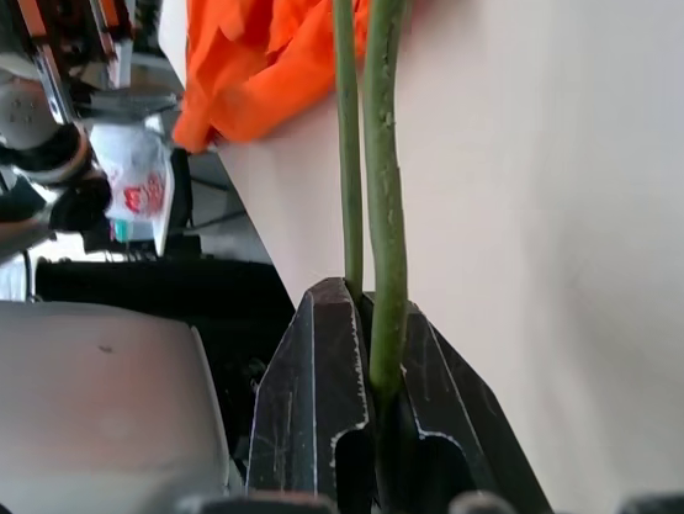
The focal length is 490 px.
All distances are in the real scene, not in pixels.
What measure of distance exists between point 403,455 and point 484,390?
0.01 meters

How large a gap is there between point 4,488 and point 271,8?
11.13 inches

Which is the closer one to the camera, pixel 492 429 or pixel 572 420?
pixel 492 429

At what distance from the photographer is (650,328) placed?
0.10m

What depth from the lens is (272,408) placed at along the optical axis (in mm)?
61

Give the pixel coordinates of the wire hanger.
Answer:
[385, 159]

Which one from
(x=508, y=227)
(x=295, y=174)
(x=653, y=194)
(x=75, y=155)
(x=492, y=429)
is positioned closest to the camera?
(x=492, y=429)

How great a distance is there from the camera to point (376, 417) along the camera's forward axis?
0.07 meters

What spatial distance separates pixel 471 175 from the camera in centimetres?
14.0

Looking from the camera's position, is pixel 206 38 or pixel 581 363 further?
pixel 206 38

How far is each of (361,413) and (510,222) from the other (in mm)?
85

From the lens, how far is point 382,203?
62mm

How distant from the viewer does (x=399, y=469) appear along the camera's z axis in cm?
6.2

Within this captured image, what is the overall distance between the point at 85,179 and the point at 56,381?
0.18 metres

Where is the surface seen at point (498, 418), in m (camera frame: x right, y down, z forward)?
(0.020, 0.021, 0.063)

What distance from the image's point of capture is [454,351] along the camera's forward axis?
0.229ft

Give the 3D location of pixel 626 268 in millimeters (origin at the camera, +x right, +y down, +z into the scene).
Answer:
(58, 2, 100)

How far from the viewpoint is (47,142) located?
34.6 cm
